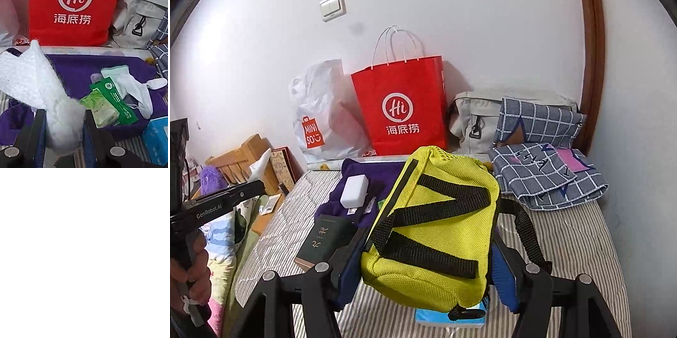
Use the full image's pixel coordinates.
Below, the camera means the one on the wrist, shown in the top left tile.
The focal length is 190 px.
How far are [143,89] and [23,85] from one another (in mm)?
321

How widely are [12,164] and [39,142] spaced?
0.022 m

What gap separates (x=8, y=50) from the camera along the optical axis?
0.399 m

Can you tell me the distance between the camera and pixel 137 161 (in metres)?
0.076

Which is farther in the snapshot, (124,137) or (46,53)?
(46,53)

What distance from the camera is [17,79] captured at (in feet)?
0.414

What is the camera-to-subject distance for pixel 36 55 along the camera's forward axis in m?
0.137

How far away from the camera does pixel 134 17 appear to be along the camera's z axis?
52.6 cm

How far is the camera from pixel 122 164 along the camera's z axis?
0.074 meters

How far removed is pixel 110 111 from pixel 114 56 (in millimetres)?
178

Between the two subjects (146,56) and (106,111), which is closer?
(106,111)

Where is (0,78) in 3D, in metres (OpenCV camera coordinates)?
(-0.059, -0.003, 0.128)

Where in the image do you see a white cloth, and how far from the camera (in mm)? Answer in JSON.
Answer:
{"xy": [32, 81], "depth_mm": 126}

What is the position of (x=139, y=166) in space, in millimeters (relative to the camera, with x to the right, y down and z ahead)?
(24, 35, 74)

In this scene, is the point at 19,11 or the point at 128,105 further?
the point at 19,11

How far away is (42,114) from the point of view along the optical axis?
11.2 cm

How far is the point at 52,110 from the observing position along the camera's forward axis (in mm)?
114

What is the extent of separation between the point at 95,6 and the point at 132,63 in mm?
178
